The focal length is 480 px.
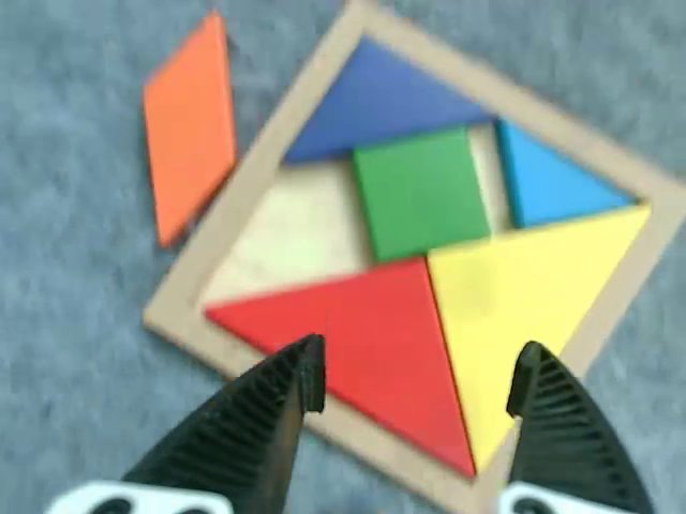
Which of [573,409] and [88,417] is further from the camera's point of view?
[88,417]

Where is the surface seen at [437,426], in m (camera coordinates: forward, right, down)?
(0.144, 0.025, 0.050)

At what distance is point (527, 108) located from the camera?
14.7 cm

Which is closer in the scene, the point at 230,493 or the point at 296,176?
the point at 230,493

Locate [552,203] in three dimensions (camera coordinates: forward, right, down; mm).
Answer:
(145, 59, -16)

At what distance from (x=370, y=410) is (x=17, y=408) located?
11.3 cm

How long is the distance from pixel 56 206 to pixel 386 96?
0.111 meters

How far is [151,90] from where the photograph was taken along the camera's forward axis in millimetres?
148

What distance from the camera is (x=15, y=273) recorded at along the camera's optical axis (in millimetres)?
156

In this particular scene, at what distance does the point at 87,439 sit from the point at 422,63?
15.8cm

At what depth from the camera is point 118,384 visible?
6.07 inches

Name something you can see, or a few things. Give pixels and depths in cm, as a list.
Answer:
- square wooden tray (262, 161): 14.8 cm
- small light blue triangle (546, 181): 14.6 cm
- red triangle (355, 332): 14.5 cm
- yellow triangle (525, 289): 14.4 cm
- dark blue triangle (382, 95): 14.7 cm
- green square (422, 193): 14.5 cm

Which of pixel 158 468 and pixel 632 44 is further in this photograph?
pixel 632 44

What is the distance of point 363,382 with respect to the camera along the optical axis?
14.4 cm

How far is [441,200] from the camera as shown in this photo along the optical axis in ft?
0.476

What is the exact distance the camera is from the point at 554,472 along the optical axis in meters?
0.080

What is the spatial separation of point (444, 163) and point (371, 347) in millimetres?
60

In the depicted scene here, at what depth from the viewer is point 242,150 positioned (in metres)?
0.156
